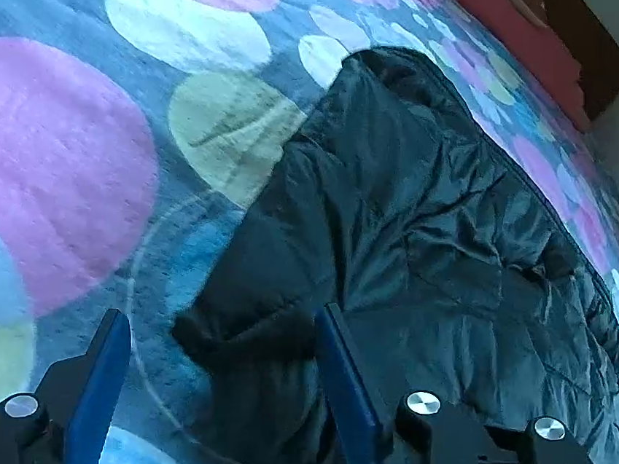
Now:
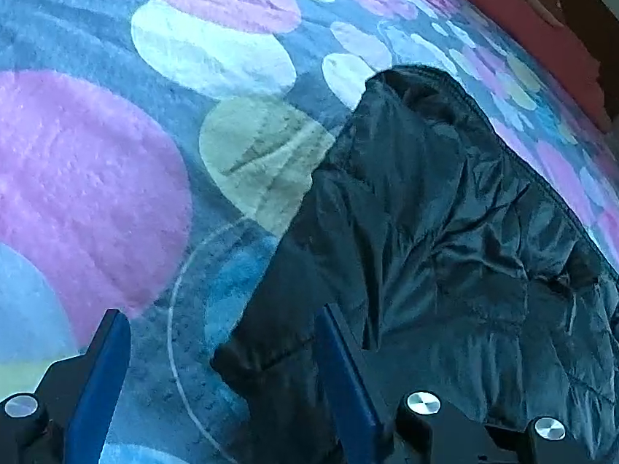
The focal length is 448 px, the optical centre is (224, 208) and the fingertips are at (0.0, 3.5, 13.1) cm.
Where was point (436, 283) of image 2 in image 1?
[407, 264]
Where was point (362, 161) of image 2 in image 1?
[335, 135]
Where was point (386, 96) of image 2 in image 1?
[362, 73]
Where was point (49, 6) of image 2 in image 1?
out of view
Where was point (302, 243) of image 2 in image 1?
[270, 212]
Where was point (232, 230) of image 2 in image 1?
[198, 202]
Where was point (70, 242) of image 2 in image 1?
[31, 208]
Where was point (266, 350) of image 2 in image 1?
[228, 321]
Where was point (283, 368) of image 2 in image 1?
[246, 343]
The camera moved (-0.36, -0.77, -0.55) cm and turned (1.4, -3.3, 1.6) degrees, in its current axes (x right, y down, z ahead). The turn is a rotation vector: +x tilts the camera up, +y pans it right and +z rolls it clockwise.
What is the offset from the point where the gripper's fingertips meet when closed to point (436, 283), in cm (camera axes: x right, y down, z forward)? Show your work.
Match in image 1: (407, 264)
Lens distortion: too large to triangulate
Estimated depth ≈ 20.6 cm
Right of the camera ≈ 10.7 cm
Down from the camera ≈ 3.8 cm
From the fingertips = (right, down, depth) - fingertips = (10.7, 3.8, 20.6) - (0.0, 3.5, 13.1) = (10.7, 0.3, 7.5) cm
Would the fingertips close on that exact spot? no
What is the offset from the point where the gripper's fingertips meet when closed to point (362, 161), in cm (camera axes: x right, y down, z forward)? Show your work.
Match in image 1: (335, 135)
Lens distortion: small
Without the rotation = (335, 135) rotated by (-1.4, 3.3, -1.6) degrees = (360, 142)
Shift in y = 142 - 161 = -19 px
Pixels from centre = 142 - 208 = -66 px
Depth = (focal length × move down - pixels from centre × move ahead) / shift = (448 × (-0.77) - (-66) × (-0.55)) / (-19) = (-344.96 - 36.3) / (-19) = -381.26 / (-19) = 20.1 cm
Right of the camera ≈ 6.4 cm
Down from the camera ≈ -2.2 cm
From the fingertips = (right, down, depth) - fingertips = (6.4, -2.2, 20.1) - (0.0, 3.5, 13.1) = (6.4, -5.7, 7.0) cm
Would the fingertips close on that exact spot? no
